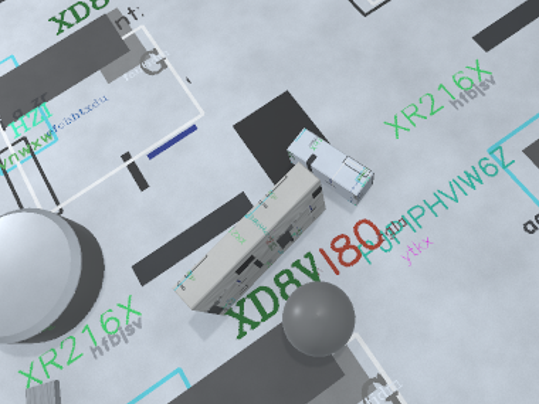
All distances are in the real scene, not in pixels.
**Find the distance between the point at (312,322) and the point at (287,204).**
about 0.065 m

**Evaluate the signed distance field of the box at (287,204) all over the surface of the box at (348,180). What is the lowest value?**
about 0.012 m

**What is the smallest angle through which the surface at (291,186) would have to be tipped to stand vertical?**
about 90 deg

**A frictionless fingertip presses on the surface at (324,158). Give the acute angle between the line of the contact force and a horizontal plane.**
about 90 deg

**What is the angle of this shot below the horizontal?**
about 69 deg

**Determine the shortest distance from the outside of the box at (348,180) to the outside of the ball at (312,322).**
about 0.057 m

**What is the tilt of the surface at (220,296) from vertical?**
about 0 deg

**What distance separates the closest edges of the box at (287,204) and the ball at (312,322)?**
about 0.027 m

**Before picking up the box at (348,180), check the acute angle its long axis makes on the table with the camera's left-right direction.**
about 39 deg

